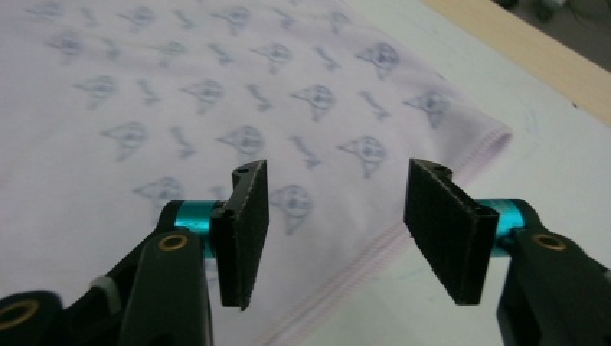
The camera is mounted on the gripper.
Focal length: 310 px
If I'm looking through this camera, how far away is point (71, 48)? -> Maybe 25.0 cm.
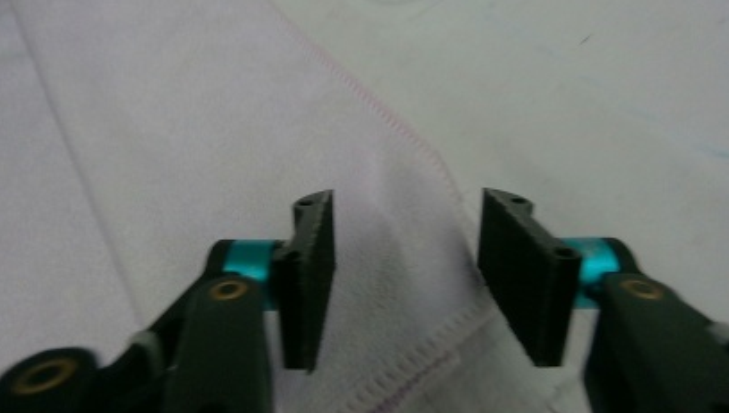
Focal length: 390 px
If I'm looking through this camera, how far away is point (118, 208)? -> Maybe 15.5 cm.
